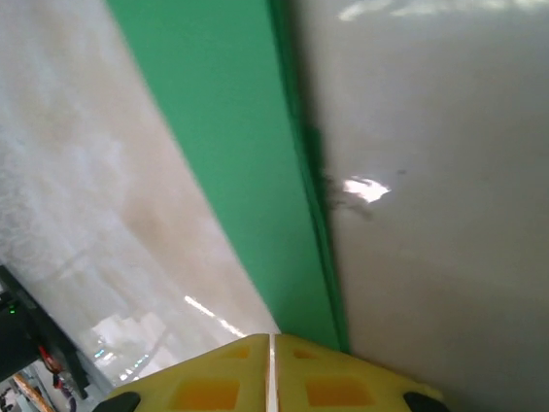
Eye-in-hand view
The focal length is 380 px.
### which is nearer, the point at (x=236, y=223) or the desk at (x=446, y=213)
The desk at (x=446, y=213).

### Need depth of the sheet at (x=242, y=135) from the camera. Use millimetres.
70 mm.

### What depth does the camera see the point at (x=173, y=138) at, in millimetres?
87 mm.

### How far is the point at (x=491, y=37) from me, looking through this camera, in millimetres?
40 mm.

